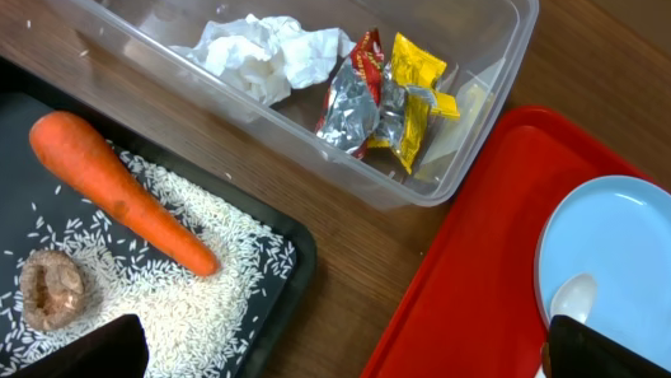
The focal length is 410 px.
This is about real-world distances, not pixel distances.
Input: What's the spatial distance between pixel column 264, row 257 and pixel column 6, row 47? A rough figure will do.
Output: 10 inches
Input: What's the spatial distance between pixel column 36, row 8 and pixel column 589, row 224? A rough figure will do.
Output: 19 inches
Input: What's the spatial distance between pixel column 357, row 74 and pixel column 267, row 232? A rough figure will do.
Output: 5 inches
